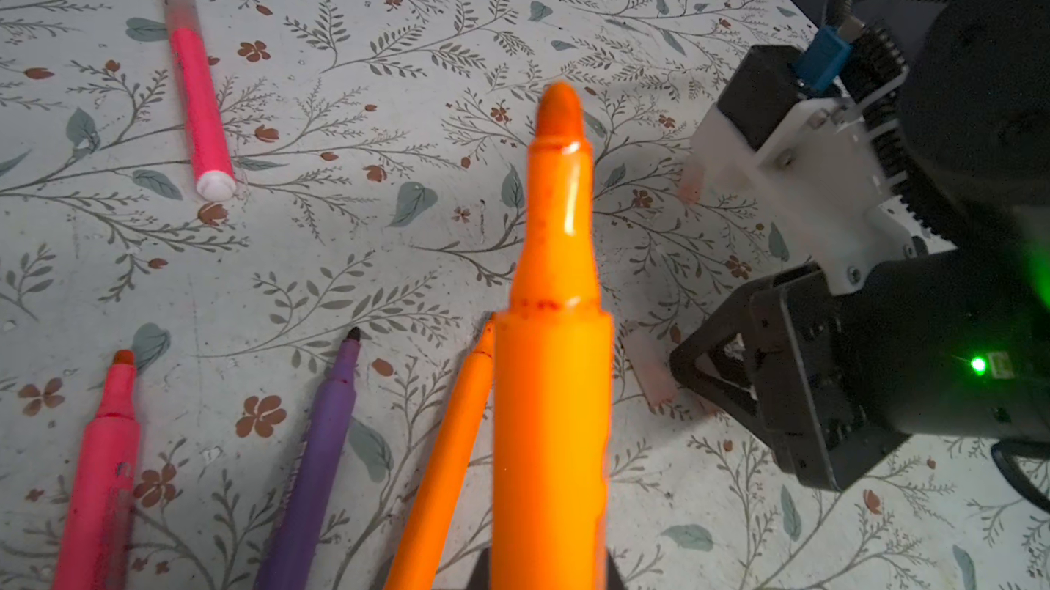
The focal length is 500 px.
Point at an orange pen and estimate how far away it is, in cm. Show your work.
Position in the image: (552, 330)
Opposite edges: (494, 406), (610, 408)
Size in the image = sqrt((610 - 494)^2 + (408 - 406)^2) = 116 px
Actual size: about 1.4 cm
Depth = focal length * actual size / size in the image = 500 * 1.4 / 116 = 6.0 cm
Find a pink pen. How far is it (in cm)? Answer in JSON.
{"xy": [215, 183], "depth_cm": 21.8}
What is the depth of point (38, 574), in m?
0.148
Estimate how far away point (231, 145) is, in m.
0.243
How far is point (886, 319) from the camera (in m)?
0.161
